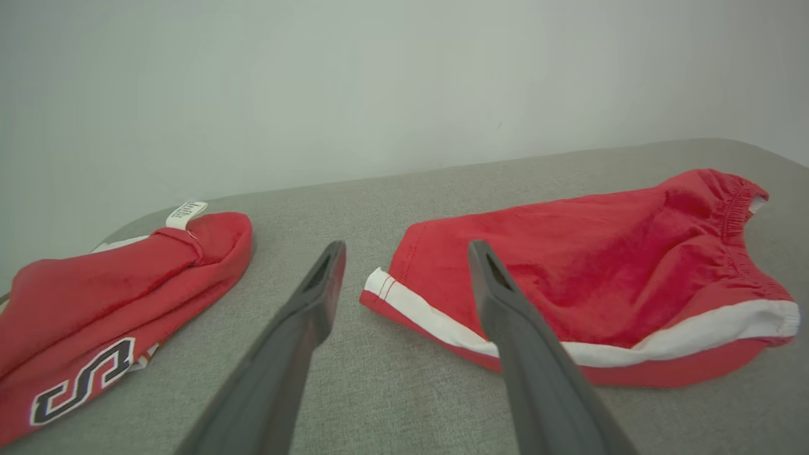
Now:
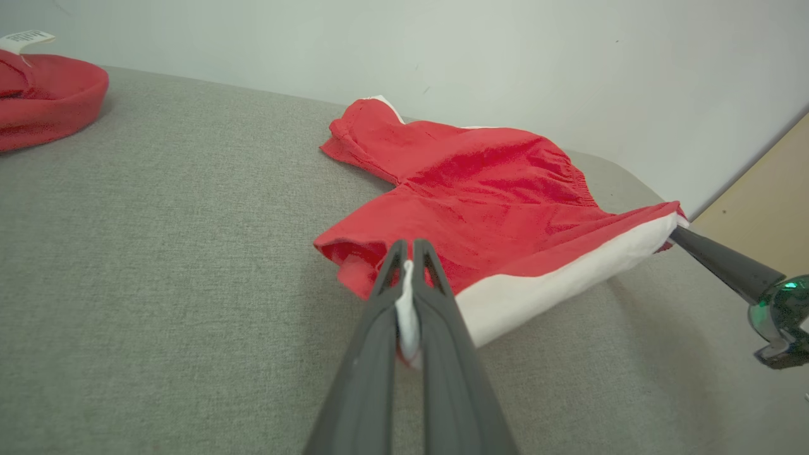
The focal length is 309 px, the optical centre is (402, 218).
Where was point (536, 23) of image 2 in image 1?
[604, 22]
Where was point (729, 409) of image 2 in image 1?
out of view
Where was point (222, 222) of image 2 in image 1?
[391, 348]
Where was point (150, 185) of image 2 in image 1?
hidden
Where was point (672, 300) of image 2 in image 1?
out of view
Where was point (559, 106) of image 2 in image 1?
[650, 94]
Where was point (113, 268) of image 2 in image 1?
[317, 423]
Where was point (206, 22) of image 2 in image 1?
[296, 131]
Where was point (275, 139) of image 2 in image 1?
[398, 236]
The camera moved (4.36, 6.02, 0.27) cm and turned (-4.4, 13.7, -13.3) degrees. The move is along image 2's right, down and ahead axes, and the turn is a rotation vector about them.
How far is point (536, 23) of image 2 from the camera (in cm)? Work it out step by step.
Same point in image 1: (604, 22)
Lens distortion: too large to triangulate
Depth ≈ 56.9 cm
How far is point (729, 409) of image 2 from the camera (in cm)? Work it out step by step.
Same point in image 1: out of view, so can't triangulate
Depth ≈ 23.1 cm
